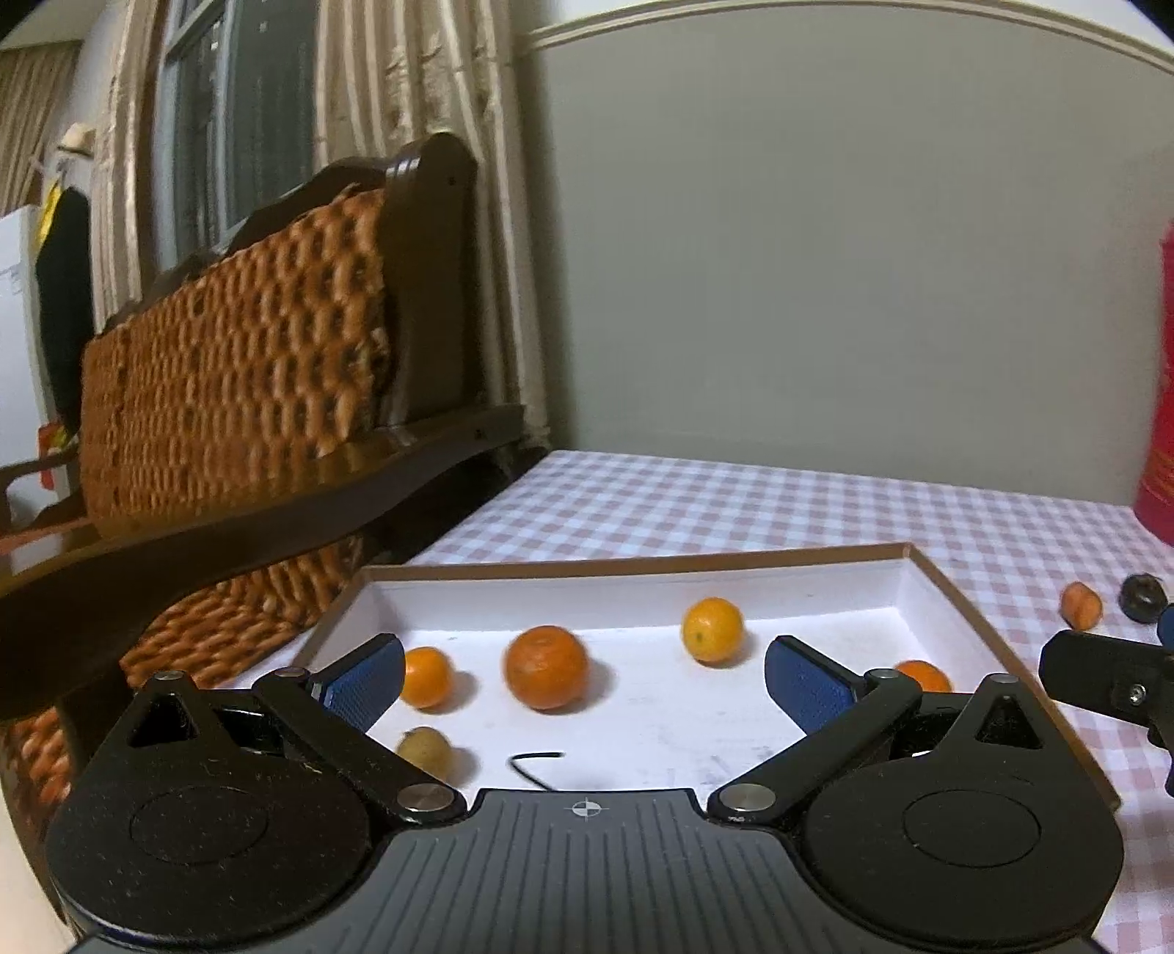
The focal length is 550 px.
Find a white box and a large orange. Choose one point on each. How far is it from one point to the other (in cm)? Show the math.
White box: at (947, 595), depth ~ 24.2 cm
Large orange: at (545, 666), depth ~ 24.2 cm
Offset in the image plane ~ 21.1 cm
Depth offset = 24.2 - 24.2 = 0.0 cm
Total distance = sqrt(offset in the image plane**2 + depth offset**2) = sqrt(21.1**2 + 0.0**2) = 21.1 cm
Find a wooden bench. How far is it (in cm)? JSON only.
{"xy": [243, 412], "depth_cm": 63.5}
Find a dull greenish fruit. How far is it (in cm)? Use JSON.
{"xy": [424, 751], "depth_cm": 20.8}
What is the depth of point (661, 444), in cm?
65.0
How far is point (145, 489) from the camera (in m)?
0.845
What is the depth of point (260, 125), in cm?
89.8
